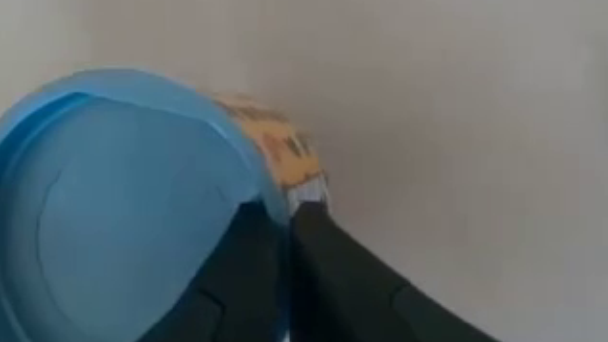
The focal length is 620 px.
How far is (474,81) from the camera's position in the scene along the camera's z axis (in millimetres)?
172

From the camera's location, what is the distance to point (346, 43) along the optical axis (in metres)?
0.18

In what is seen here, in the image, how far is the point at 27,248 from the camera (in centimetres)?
11.8

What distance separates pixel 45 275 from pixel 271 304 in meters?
0.07

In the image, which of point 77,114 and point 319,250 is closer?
point 319,250

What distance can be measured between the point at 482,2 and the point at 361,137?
0.157 feet

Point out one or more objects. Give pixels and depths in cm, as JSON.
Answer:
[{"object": "blue lid", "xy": [102, 235], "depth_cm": 11.7}]

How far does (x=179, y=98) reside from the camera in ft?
0.34

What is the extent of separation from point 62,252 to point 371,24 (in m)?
0.10

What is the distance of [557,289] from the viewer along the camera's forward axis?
0.17 m

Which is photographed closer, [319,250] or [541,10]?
[319,250]

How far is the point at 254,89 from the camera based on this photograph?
7.15 inches

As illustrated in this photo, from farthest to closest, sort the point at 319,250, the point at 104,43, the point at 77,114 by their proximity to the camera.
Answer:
1. the point at 104,43
2. the point at 77,114
3. the point at 319,250

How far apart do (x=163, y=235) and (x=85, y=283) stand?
0.063 ft

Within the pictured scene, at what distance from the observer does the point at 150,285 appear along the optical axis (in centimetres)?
11.6

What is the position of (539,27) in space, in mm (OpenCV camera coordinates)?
(61, -37, 168)

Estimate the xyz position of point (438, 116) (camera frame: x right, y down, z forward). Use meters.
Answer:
(0.036, -0.015, 0.174)

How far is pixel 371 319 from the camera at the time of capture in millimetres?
68
